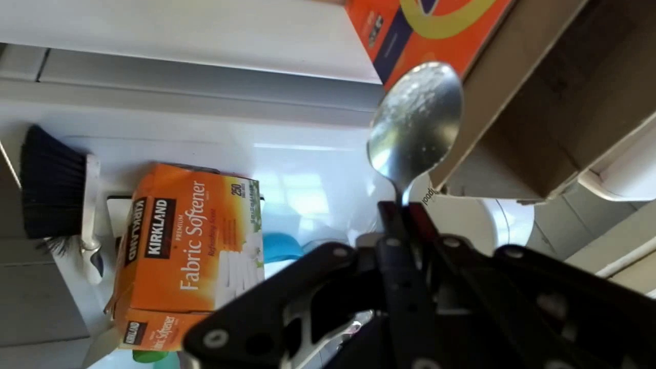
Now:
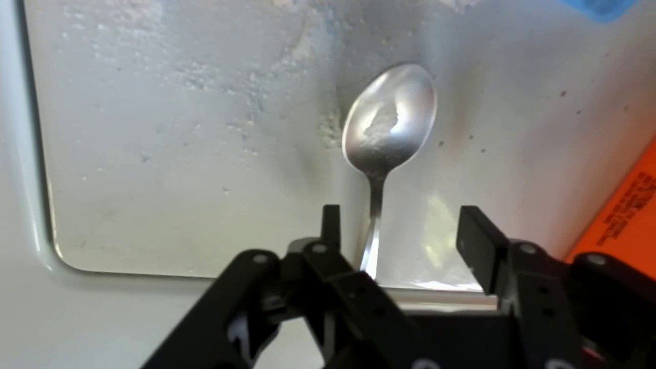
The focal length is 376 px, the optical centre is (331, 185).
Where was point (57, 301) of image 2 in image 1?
out of view
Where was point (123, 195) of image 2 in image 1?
out of view
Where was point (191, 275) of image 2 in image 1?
out of view
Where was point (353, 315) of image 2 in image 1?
on the gripper
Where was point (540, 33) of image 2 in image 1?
out of view
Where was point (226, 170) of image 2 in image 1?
out of view
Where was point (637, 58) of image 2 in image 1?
out of view
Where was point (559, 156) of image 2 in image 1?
out of view
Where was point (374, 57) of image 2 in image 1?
out of view
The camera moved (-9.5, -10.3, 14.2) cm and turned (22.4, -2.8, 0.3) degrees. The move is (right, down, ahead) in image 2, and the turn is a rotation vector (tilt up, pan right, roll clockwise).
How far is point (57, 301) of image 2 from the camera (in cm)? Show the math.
Same point in image 1: out of view, so can't triangulate
Depth ~ 17.3 cm
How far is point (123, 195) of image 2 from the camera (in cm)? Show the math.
Same point in image 1: out of view, so can't triangulate
Depth ~ 15.4 cm
